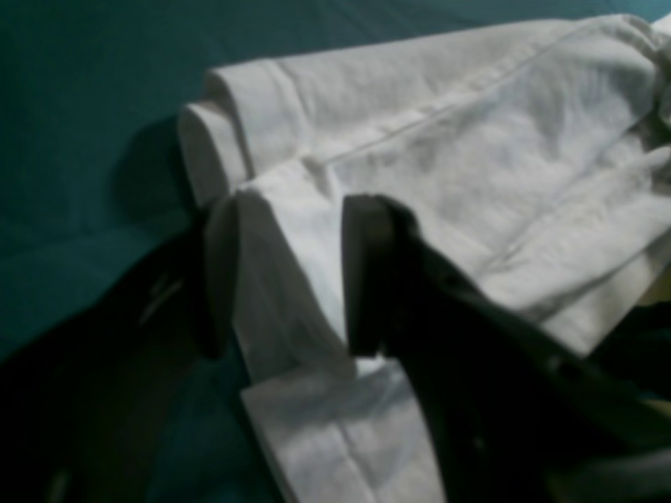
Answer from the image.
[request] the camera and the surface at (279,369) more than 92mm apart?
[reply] Yes.
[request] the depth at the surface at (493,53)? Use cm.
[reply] 24.9cm.
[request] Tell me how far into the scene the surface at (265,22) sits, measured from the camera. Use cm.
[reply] 17.5cm.
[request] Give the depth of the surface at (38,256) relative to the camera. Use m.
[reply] 0.123m.
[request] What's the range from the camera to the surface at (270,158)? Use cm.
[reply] 15.9cm.
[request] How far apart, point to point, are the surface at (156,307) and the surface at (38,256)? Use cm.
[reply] 8.5cm.
